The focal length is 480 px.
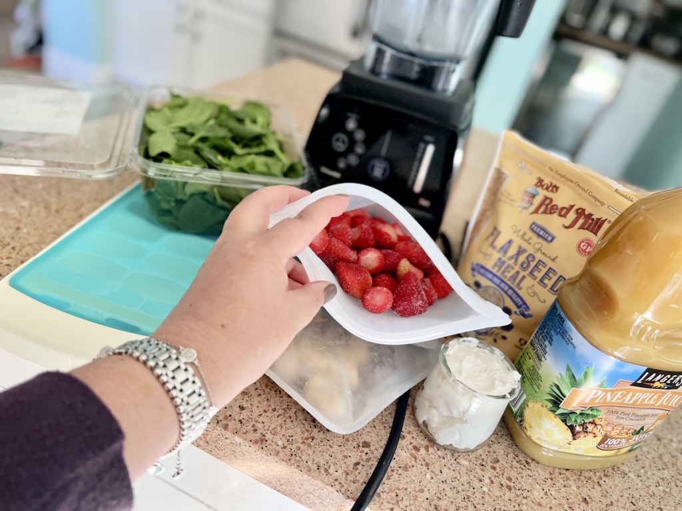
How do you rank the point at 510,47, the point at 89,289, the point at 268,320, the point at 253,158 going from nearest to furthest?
1. the point at 268,320
2. the point at 89,289
3. the point at 253,158
4. the point at 510,47

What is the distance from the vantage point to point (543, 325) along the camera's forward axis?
53 centimetres

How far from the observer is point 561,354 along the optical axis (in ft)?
1.60

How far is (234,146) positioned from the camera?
0.78 m

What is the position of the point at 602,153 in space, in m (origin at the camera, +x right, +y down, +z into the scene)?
(1.63, -0.64, 3.00)

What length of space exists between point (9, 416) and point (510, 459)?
0.49m

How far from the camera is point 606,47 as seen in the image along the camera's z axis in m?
2.75

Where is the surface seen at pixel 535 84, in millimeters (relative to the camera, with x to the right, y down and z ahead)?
(1139, -1003, 2824)

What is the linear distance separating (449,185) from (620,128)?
2723 millimetres

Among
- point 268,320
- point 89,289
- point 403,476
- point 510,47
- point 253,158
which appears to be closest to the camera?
point 268,320

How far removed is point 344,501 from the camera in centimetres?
49

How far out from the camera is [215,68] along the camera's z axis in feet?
9.04

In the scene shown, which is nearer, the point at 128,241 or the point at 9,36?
the point at 128,241

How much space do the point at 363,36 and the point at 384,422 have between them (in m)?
2.62

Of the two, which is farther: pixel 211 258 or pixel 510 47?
pixel 510 47

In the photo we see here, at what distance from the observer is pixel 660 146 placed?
2.83 meters

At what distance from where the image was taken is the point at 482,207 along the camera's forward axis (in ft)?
2.31

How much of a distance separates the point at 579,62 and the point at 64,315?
120 inches

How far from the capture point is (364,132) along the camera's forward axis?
74 centimetres

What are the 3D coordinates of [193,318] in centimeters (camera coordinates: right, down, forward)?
(-13, 5, 42)

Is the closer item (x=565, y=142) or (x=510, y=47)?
(x=510, y=47)

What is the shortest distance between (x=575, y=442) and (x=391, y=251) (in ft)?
0.98

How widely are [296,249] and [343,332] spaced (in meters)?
0.18
